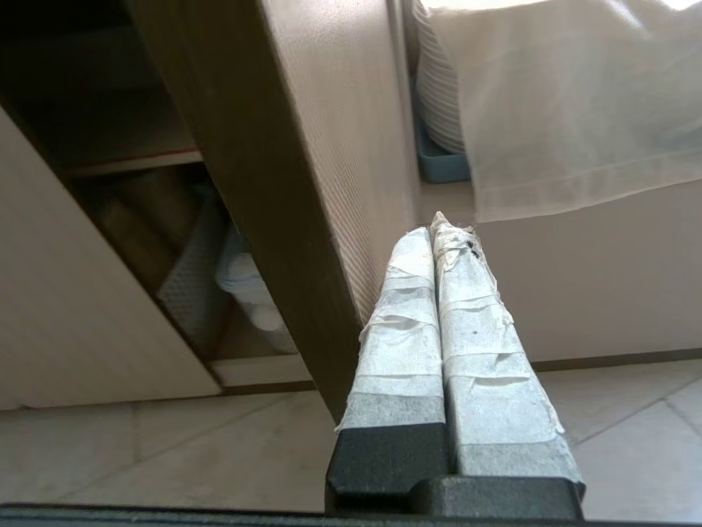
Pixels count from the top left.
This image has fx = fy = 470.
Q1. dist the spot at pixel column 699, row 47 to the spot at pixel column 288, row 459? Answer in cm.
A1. Approximately 87.2 cm

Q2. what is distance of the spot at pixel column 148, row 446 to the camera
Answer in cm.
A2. Approximately 95.5 cm

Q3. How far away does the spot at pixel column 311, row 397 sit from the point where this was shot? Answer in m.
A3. Approximately 0.950 m

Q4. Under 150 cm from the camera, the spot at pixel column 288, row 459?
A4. Yes

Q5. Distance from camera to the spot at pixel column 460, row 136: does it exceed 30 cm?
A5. Yes

